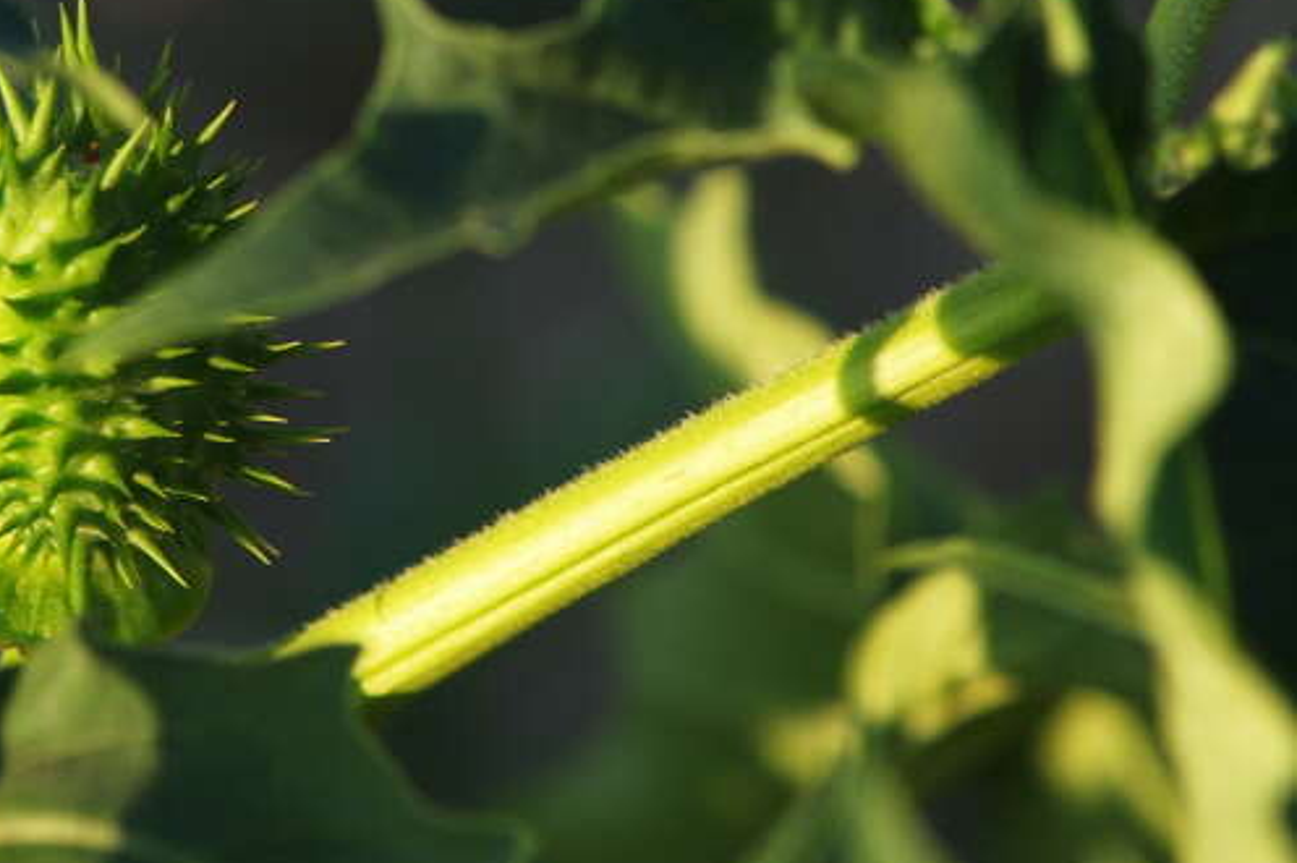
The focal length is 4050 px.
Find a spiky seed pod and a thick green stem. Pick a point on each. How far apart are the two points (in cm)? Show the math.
Spiky seed pod: pixel (14, 390), depth ≈ 34.0 cm
Thick green stem: pixel (678, 482), depth ≈ 29.3 cm
Gap in the image plane ≈ 5.3 cm
Depth gap = 34.0 − 29.3 = 4.7 cm
Straight-line distance = √(gap in the image plane² + depth gap²) = √(5.3² + 4.7²) = 7.1 cm
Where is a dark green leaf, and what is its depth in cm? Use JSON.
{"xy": [757, 95], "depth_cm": 26.2}
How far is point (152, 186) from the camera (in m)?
0.35
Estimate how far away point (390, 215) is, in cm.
24.9
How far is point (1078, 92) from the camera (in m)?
0.26
